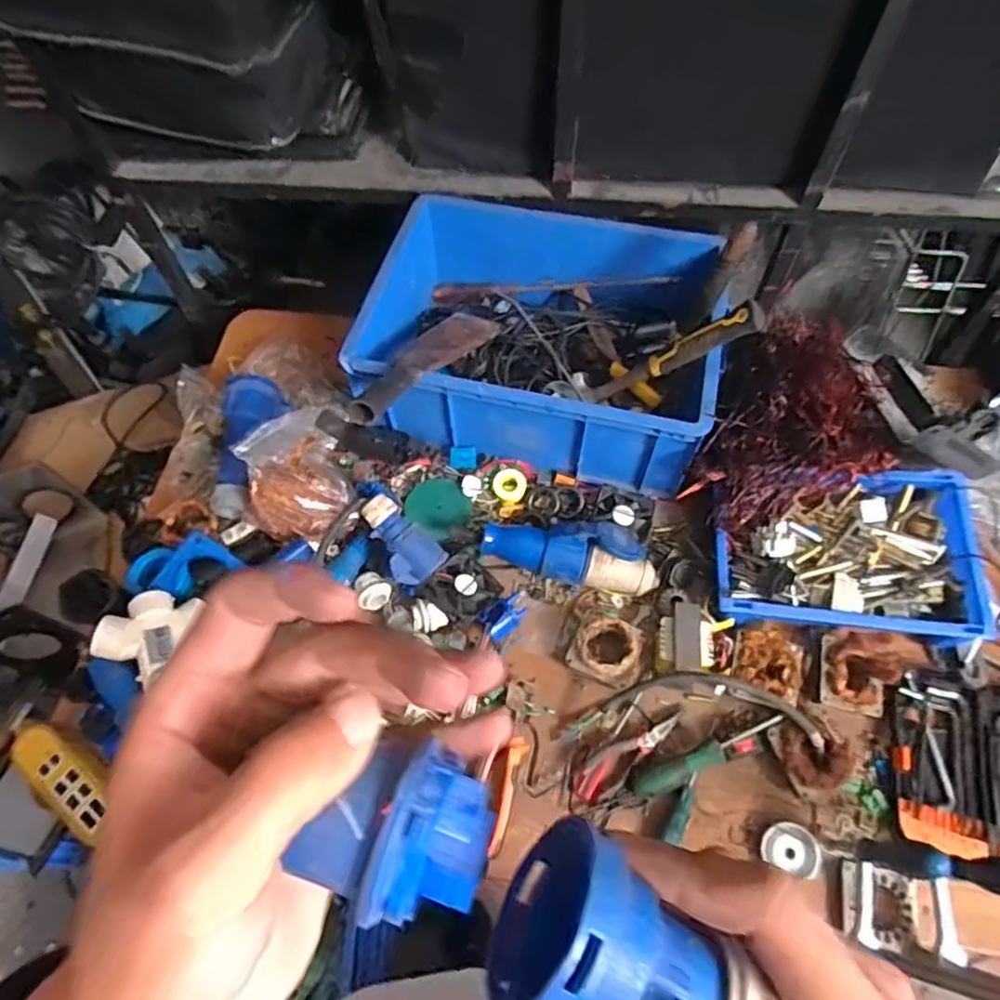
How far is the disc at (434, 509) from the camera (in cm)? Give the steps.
Opposite edges: (408, 521), (458, 484)
Actual size ≈ 8.9 cm
Apparent size = √((458 − 408)² + (521 − 484)²) = 62 px
Focal length ≈ 640 px
Depth = focal length × actual size ÷ apparent size = 640 × 8.9 ÷ 62 = 91.9 cm
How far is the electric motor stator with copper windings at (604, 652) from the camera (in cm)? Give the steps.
Opposite edges: (572, 639), (639, 673)
Actual size ≈ 9.5 cm
Apparent size = √((639 − 572)² + (673 − 639)²) = 75 px
Depth = focal length × actual size ÷ apparent size = 640 × 9.5 ÷ 75 = 81.1 cm
